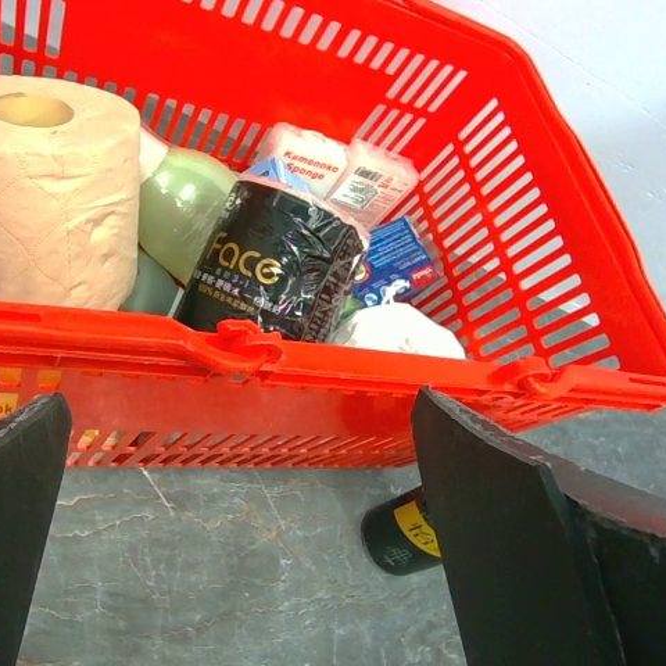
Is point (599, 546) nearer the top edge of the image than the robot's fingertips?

No.

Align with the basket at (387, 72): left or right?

Right.

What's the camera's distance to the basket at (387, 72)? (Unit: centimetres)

47.7 centimeters.

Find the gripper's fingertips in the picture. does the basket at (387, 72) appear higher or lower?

Higher.

